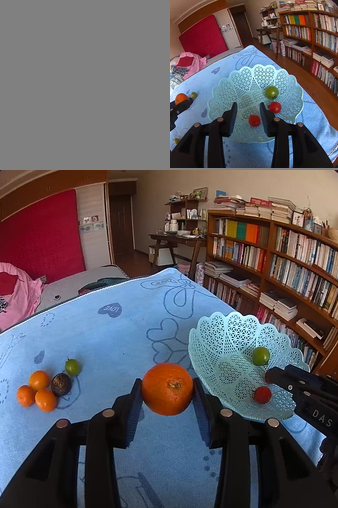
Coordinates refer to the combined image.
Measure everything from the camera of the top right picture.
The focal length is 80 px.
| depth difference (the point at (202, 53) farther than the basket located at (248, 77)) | 229.4 cm |
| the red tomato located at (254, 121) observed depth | 14.9 cm |
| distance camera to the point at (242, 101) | 21.8 cm |
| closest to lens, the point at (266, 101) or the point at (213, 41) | The point at (266, 101) |
